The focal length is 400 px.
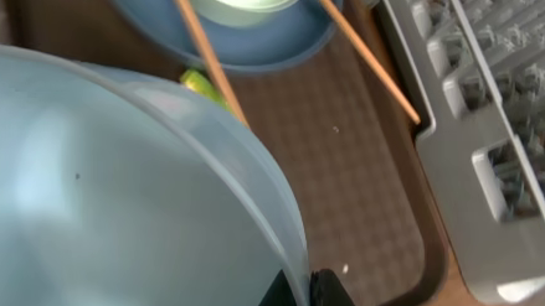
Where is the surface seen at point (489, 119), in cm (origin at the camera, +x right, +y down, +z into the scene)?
(17.8, -2.7, 31.6)

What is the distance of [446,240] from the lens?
0.367 metres

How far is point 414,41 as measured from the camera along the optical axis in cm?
37.2

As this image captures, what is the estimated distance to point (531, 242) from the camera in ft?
0.984

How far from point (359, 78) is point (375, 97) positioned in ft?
0.080

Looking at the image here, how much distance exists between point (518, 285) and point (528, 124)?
204 millimetres

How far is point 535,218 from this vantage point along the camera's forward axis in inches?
11.58

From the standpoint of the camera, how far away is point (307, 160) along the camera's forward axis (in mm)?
347

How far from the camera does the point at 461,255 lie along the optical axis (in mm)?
364

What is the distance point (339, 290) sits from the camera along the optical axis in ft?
0.260

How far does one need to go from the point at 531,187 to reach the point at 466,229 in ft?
0.254

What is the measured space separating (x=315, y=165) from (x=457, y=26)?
0.170 m

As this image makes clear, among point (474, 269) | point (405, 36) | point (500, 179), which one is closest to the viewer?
point (500, 179)

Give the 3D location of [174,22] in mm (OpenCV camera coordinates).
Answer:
(-80, -107, 337)

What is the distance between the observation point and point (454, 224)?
0.364 meters

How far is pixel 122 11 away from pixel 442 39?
0.887 ft

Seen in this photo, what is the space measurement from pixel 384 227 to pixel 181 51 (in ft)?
0.738

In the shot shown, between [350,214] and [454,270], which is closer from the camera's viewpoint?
[350,214]

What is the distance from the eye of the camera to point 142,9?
1.058 feet

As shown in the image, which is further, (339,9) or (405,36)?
(405,36)

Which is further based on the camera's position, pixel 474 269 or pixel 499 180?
pixel 474 269

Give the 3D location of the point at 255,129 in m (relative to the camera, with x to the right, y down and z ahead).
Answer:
(-0.014, -0.020, 0.339)

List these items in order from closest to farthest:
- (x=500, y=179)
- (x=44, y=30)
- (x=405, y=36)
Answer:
(x=44, y=30) < (x=500, y=179) < (x=405, y=36)
